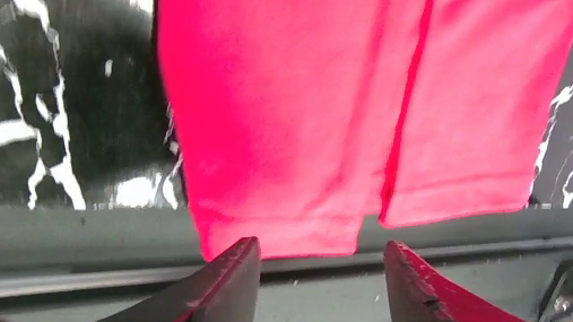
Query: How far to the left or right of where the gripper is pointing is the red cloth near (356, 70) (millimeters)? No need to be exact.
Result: 14 to the right
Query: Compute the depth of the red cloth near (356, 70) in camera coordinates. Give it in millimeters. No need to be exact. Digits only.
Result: 189
